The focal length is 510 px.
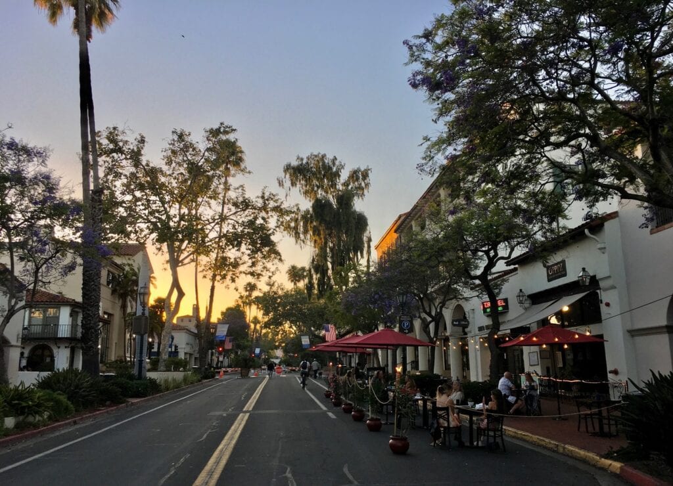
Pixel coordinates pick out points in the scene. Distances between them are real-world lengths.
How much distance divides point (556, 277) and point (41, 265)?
18417mm

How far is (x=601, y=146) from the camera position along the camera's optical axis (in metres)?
9.95

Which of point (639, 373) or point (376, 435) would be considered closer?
point (376, 435)

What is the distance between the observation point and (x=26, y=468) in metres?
8.78

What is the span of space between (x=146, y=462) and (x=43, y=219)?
1006 cm

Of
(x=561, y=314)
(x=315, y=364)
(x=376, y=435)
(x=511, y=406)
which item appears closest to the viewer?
(x=376, y=435)

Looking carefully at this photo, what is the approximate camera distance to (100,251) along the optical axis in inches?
687

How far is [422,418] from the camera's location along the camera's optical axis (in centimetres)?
1383

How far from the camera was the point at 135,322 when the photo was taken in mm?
28250

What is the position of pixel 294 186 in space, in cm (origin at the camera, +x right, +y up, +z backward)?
(-326, 439, -3997)

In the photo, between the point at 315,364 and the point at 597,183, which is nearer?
the point at 597,183

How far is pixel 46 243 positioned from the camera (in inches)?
619

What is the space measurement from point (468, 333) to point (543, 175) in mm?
17805

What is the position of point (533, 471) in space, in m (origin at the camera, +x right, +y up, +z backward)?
(3.22, -3.72, -8.33)

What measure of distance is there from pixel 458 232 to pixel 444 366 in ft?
64.1

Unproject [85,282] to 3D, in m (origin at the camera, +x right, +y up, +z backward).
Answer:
(-10.02, -1.56, -20.44)

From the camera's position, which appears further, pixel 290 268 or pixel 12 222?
pixel 290 268

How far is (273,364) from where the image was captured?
55312 mm

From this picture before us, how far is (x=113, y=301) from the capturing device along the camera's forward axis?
5109 cm

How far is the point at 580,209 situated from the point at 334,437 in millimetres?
13581

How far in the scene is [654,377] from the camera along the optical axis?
325 inches

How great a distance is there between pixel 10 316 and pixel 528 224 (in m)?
16.0

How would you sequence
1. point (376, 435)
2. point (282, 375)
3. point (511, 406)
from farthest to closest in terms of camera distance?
point (282, 375), point (511, 406), point (376, 435)
